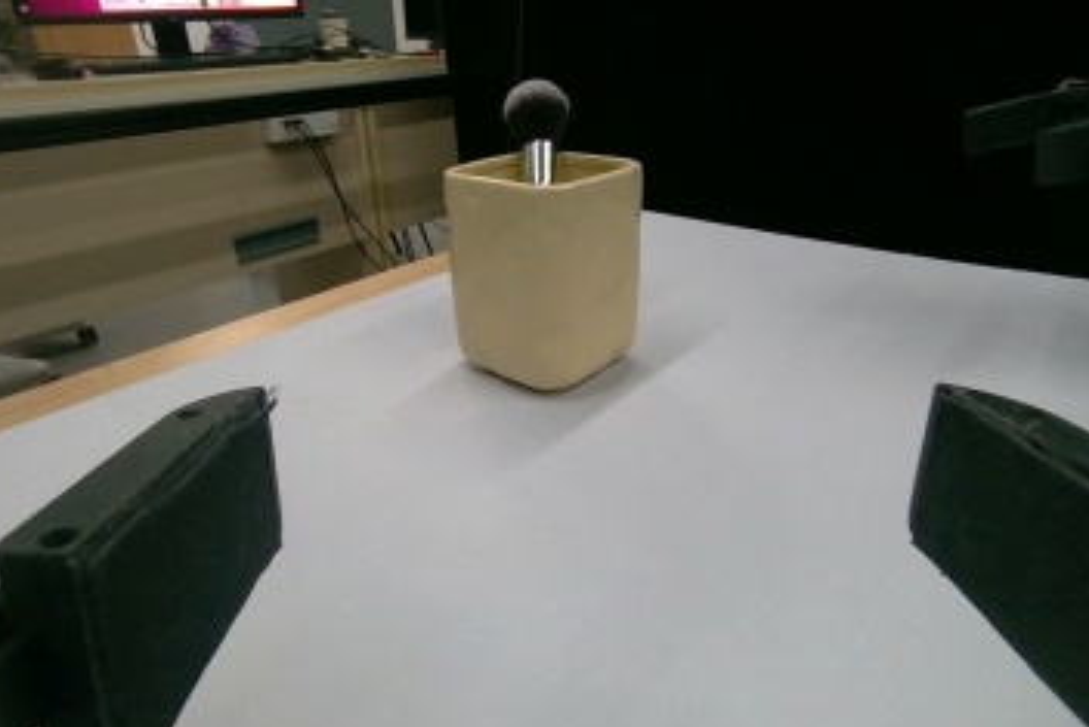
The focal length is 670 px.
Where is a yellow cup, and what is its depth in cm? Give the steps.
Position in the image: (546, 239)
Endpoints: (544, 187), (544, 388)
Size in the image = 388 - 187 = 201 px
Real size ~ 10.3 cm
Depth = focal length * real size / size in the image = 670 * 10.3 / 201 = 34.3 cm
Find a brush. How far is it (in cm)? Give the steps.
Position in the image: (536, 109)
Endpoints: (508, 131), (561, 131)
Size in the image = 561 - 508 = 53 px
Real size ~ 2.9 cm
Depth = focal length * real size / size in the image = 670 * 2.9 / 53 = 36.7 cm
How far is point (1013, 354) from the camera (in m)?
0.379
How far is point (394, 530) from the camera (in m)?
0.267
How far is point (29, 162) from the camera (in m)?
1.171
